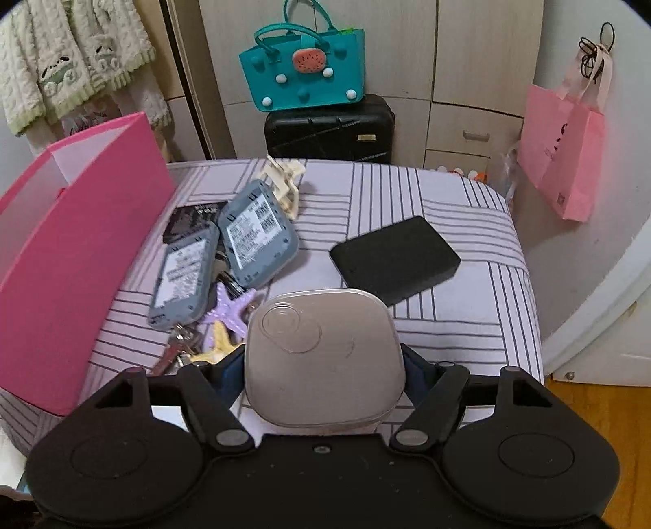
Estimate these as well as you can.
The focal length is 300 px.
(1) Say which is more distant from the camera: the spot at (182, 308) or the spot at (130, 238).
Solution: spot at (130, 238)
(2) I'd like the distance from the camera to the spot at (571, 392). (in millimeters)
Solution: 681
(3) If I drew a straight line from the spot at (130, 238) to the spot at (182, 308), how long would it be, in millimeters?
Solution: 117
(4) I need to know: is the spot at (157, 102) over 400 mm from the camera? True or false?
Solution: True
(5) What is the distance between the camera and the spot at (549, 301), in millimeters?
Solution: 658
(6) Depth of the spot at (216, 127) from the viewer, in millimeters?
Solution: 1067
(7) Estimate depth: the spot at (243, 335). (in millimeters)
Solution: 201
